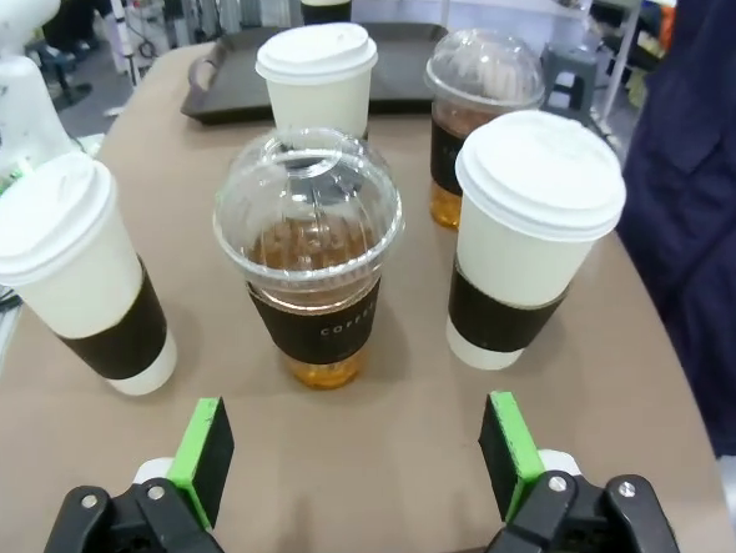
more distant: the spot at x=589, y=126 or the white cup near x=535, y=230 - the spot at x=589, y=126
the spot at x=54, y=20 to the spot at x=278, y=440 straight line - 123.5 inches
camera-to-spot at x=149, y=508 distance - 3.1 inches
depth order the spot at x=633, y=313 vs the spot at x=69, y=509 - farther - the spot at x=633, y=313
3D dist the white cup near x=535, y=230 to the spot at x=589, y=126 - 95.4 inches
